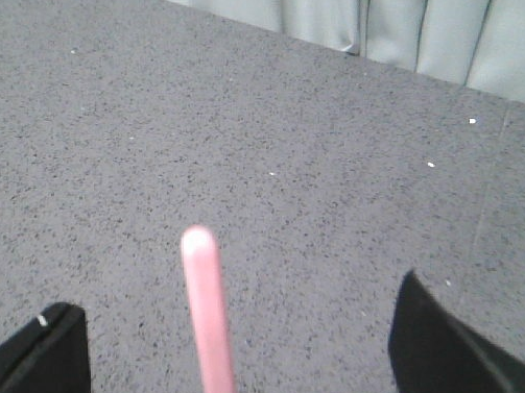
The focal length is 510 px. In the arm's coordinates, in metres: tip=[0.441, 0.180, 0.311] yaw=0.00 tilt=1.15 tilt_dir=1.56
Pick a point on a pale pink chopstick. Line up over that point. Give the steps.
Pale pink chopstick: at (209, 321)
Where the gripper would land: (239, 336)
Error right in the picture ≈ -0.007 m
Error up in the picture ≈ -0.001 m
Picture right, in the arm's axes = (cos(yaw), sin(yaw)) = (cos(0.00), sin(0.00)) = (1.000, 0.000)
Picture up, in the arm's axes = (-sin(yaw), cos(yaw)) = (0.000, 1.000)
Move = error right × picture right + error up × picture up = -0.007 × (1.000, 0.000) + (-0.001) × (0.000, 1.000) = (-0.007, -0.001) m
Target = tip + move = (0.441, 0.180) + (-0.007, -0.001) = (0.434, 0.179) m
Distance to move = √((-0.007)² + (-0.001)²) = 0.007 m
Already lined up (within 0.02 m)? 0.007 < 0.02, so yes
